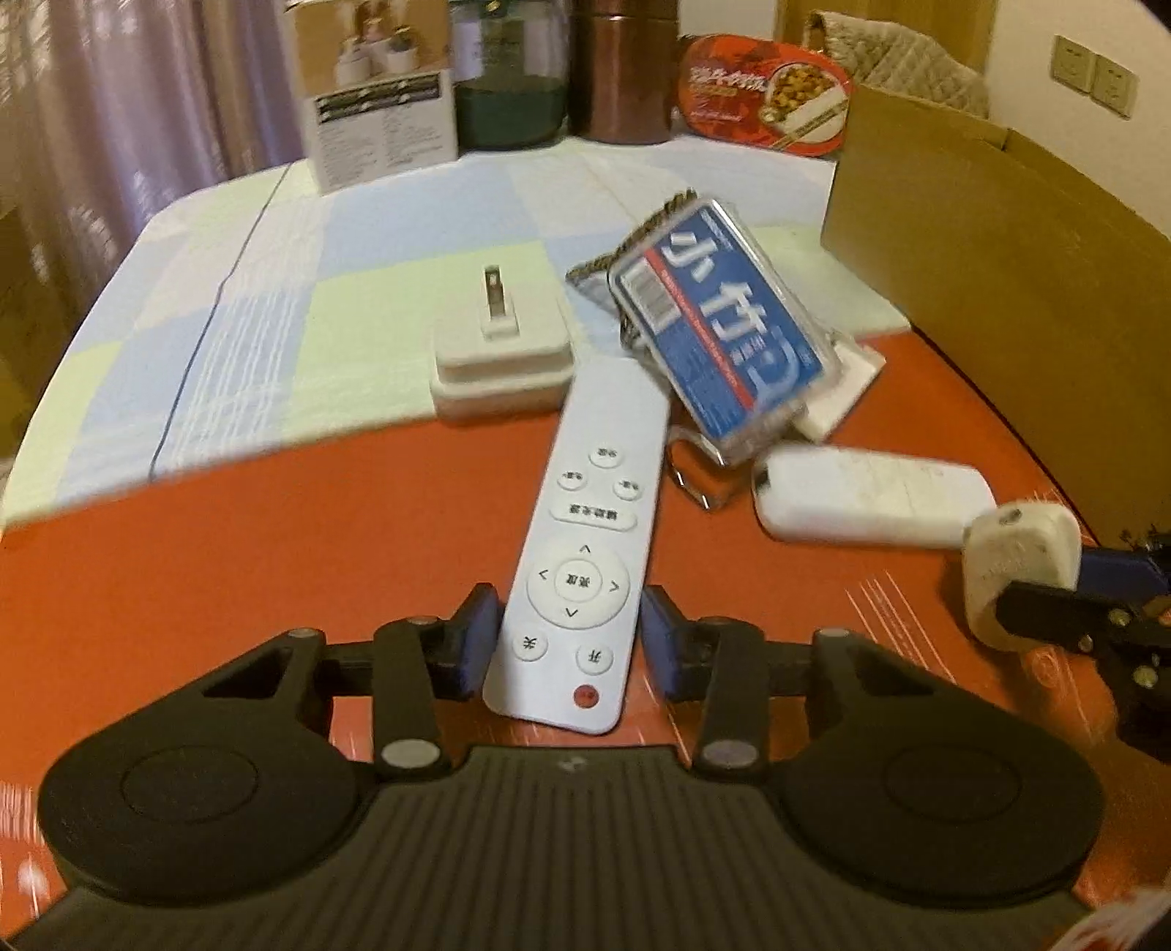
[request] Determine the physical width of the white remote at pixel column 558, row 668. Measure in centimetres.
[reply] 3.8 cm
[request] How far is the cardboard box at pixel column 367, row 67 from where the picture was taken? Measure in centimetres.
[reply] 33.9 cm
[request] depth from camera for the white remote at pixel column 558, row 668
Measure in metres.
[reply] 0.149 m
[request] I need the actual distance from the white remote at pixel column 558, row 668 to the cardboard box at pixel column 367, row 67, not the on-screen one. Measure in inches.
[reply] 18.2 in
